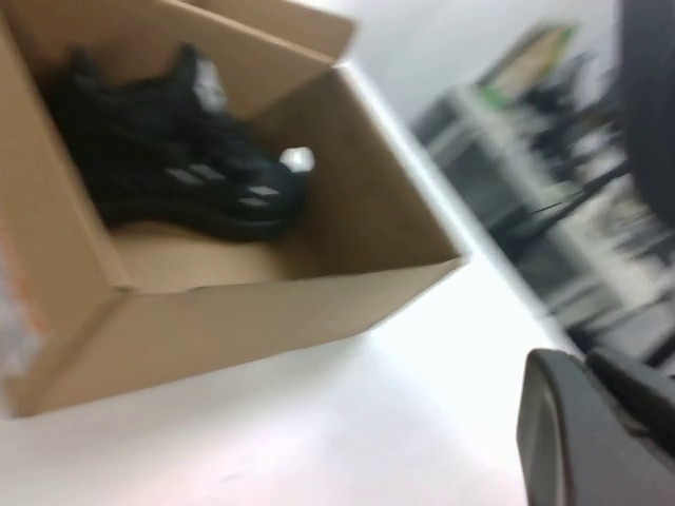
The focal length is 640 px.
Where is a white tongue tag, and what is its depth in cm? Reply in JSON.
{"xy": [209, 92], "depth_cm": 41.7}
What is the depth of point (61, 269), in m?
0.275
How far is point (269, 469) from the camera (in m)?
0.420
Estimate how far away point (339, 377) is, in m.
0.522
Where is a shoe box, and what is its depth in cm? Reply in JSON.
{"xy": [139, 306], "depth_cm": 26.8}
